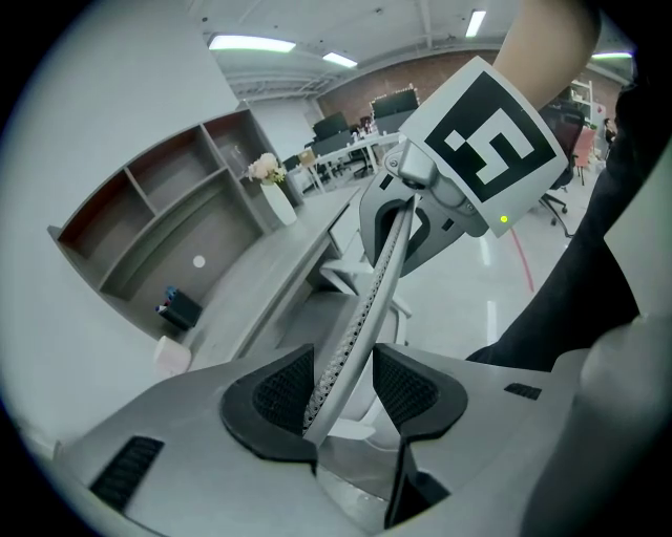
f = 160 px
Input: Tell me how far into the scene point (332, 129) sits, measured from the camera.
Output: About 209.0 centimeters from the camera.
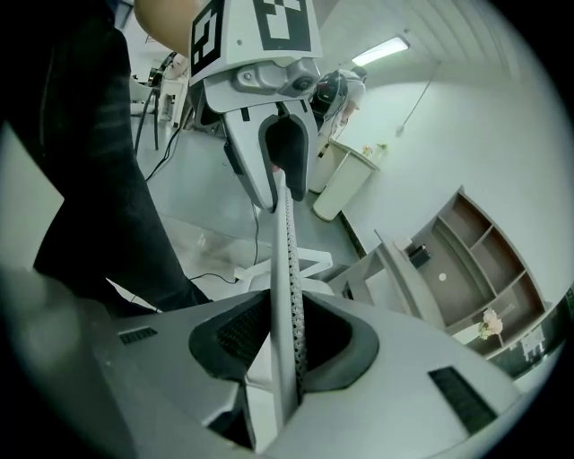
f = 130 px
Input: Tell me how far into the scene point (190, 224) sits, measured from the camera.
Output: About 68.3 centimeters from the camera.
